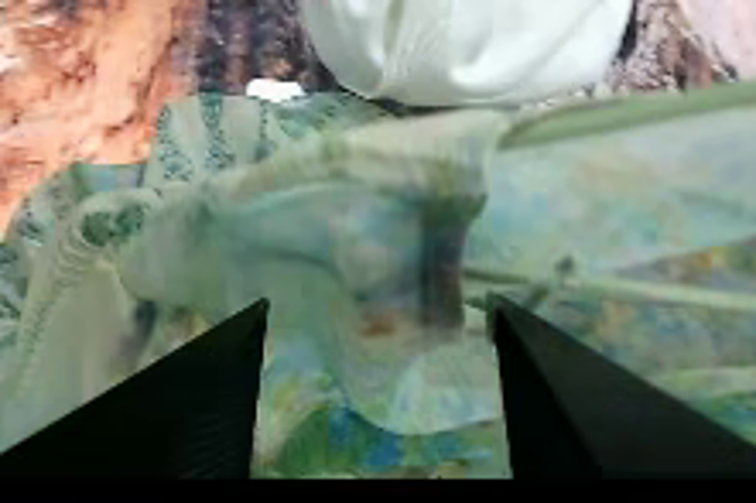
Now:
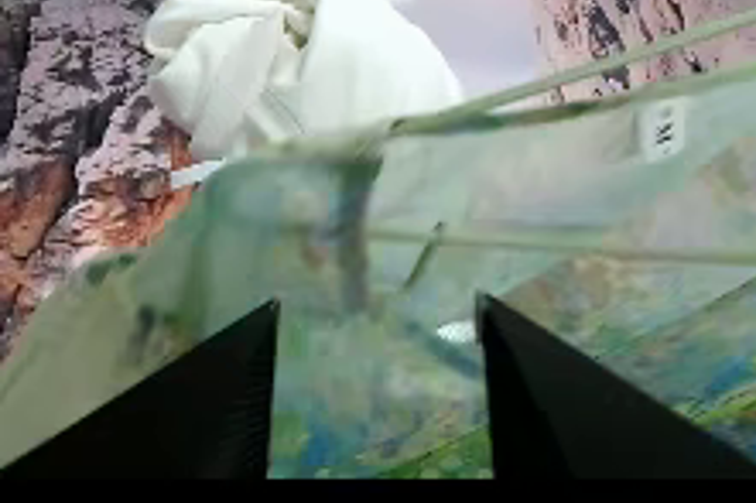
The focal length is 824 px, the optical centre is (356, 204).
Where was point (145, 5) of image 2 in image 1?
out of view
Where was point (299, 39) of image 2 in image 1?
out of view
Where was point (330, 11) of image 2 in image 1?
out of view
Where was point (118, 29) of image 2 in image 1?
out of view
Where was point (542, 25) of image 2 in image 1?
out of view
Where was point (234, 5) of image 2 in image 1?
out of view
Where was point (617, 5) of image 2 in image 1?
out of view
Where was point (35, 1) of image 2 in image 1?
out of view
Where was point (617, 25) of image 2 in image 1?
out of view
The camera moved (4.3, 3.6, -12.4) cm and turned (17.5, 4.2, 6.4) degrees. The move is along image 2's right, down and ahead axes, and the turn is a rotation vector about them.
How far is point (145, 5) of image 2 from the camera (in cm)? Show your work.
Same point in image 1: out of view, so can't triangulate
Depth by eye ≈ 71.7 cm
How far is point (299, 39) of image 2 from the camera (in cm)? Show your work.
Same point in image 1: out of view, so can't triangulate
Depth by eye ≈ 66.1 cm
